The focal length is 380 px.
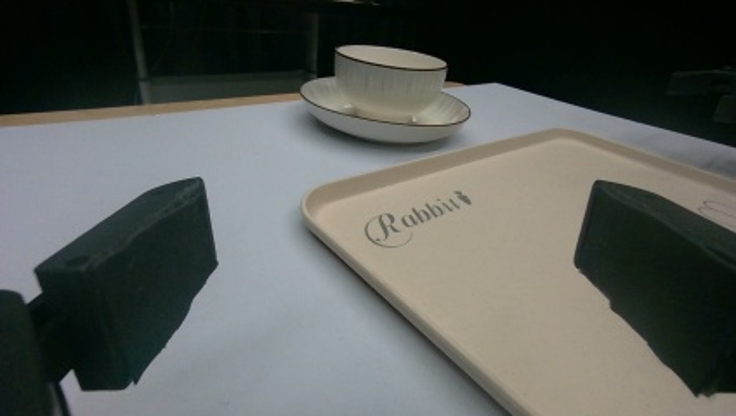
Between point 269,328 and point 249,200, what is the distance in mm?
110

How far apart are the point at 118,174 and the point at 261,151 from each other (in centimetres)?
10.3

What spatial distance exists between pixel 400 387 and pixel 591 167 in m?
0.34

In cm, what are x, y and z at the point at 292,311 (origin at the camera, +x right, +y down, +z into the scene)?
(-3.4, 4.6, 16.9)

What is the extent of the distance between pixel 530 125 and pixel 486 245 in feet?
1.07

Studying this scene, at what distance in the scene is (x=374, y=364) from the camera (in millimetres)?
149

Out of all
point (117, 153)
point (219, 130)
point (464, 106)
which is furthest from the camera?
point (464, 106)

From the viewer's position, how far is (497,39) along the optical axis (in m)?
1.08

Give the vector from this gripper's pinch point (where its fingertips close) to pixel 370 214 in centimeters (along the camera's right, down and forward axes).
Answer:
(-0.3, 0.8, 13.9)

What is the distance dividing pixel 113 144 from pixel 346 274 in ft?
0.74

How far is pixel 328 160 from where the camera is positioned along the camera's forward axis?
31.8cm

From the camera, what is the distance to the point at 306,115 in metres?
0.42

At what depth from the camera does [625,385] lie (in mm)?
153

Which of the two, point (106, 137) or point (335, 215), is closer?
point (335, 215)

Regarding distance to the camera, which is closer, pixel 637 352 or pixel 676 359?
pixel 676 359

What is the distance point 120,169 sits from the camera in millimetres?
260

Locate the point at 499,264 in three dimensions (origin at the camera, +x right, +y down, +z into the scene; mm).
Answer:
(75, 32, 217)

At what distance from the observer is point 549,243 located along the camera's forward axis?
24.3 cm

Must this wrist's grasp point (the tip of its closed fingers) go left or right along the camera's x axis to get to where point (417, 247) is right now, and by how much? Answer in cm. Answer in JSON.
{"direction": "right", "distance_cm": 2.4}

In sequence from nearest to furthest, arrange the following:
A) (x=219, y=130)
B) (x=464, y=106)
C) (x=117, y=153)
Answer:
1. (x=117, y=153)
2. (x=219, y=130)
3. (x=464, y=106)

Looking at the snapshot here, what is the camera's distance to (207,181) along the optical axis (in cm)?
26.0

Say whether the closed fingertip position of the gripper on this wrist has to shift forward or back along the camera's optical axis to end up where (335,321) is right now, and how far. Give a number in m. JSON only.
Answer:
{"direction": "forward", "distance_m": 0.059}

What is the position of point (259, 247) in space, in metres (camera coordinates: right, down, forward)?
(-0.059, 0.021, 0.205)

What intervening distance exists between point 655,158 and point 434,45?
1152 millimetres

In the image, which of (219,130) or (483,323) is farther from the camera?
(219,130)

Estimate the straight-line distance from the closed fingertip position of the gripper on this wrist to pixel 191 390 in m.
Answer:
0.10

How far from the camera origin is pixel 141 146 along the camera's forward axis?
0.30m
